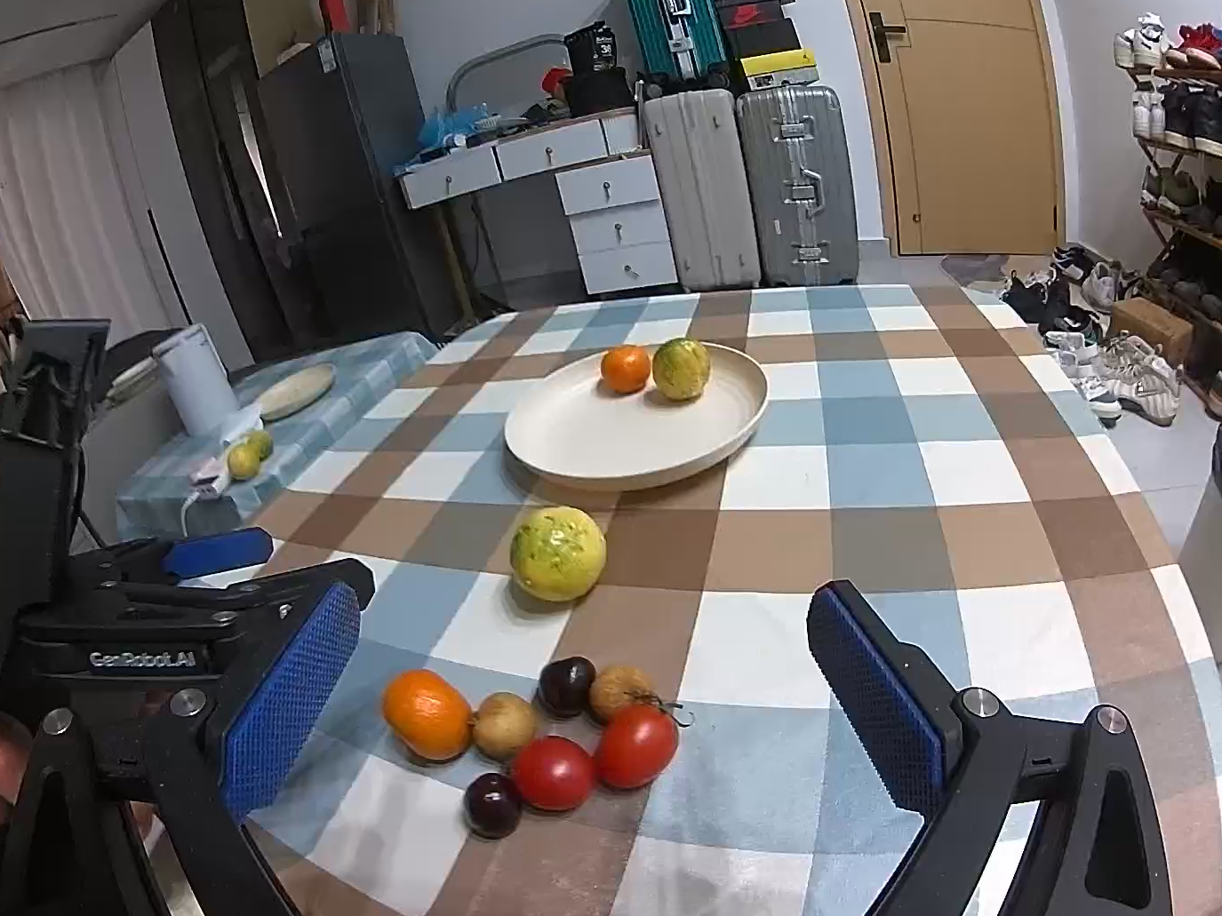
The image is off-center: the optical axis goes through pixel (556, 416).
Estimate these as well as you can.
where is the white kettle relative to the camera? answer as x, y, z in mm, using x right, y down, z forward.
[-857, -118, 976]
What is the camera-relative position of the green-yellow citrus, in mm, with the axes x right, y down, z forward?
[73, -48, 405]
